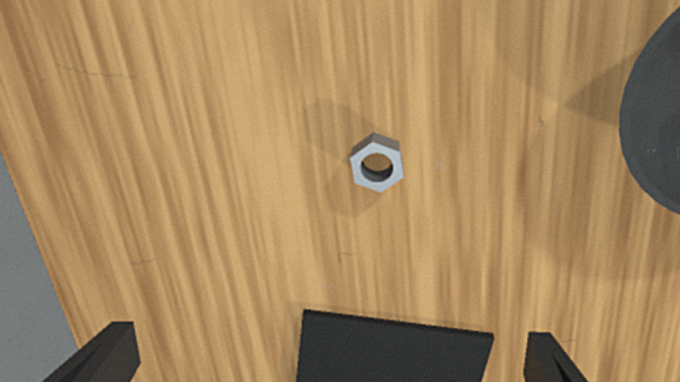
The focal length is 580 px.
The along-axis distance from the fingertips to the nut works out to 3.8 inches.
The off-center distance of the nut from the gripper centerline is 0.2 inches right.
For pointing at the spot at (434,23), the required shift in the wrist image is up.
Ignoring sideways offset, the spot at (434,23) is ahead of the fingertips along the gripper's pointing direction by 3.8 inches.
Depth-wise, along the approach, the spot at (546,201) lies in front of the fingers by 4.0 inches.
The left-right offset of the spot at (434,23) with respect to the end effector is 0.9 inches right.
